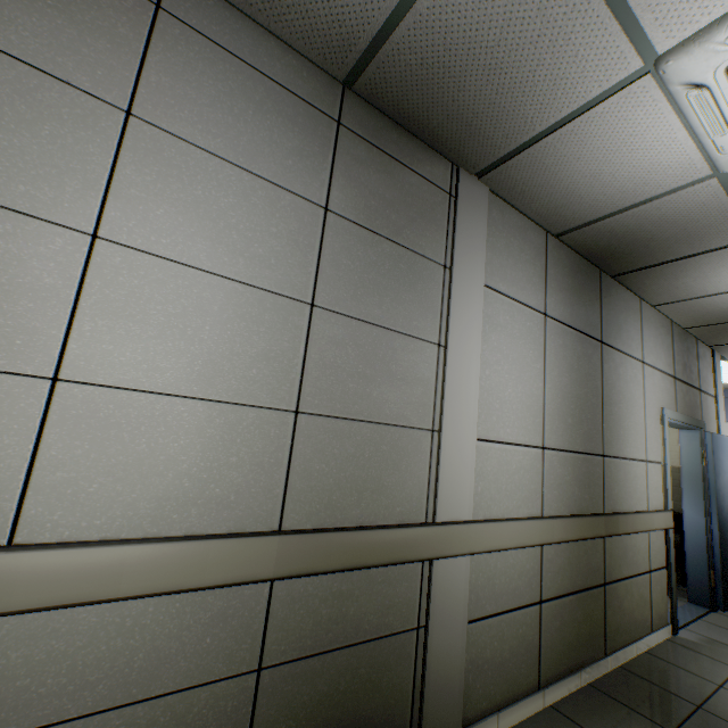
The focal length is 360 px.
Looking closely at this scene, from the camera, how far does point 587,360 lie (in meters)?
3.11

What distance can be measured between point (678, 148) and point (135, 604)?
10.8 ft

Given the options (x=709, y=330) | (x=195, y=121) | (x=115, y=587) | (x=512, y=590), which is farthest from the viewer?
(x=709, y=330)

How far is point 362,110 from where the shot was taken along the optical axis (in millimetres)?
1938

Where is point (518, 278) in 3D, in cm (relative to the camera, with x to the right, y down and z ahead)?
(111, -62, 263)

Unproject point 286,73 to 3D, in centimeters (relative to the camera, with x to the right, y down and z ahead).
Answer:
(-36, -135, 170)

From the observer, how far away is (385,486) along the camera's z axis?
1788 mm

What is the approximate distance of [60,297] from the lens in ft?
3.78

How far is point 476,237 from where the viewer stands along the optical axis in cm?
235

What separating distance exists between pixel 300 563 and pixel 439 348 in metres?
1.29

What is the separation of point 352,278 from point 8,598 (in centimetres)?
161

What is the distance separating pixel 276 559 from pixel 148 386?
809 mm

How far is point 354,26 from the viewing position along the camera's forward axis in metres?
1.59

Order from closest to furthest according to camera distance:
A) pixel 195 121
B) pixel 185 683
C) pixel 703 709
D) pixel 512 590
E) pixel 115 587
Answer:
pixel 115 587 < pixel 185 683 < pixel 195 121 < pixel 512 590 < pixel 703 709

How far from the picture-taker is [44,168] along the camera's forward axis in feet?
3.81

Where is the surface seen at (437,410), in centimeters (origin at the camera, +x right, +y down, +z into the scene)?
(41, 26, 204)

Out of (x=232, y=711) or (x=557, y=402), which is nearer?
(x=232, y=711)

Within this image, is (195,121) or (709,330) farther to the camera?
(709,330)

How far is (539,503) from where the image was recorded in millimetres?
2516

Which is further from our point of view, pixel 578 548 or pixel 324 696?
pixel 578 548

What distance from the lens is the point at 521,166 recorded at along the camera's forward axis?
2.26 m

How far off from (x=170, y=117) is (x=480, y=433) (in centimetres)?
217

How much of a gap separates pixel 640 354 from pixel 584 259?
134 centimetres
